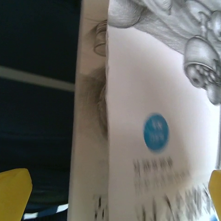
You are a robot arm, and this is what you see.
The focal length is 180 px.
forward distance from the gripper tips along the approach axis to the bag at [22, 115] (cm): 8.3
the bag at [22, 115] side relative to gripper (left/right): left
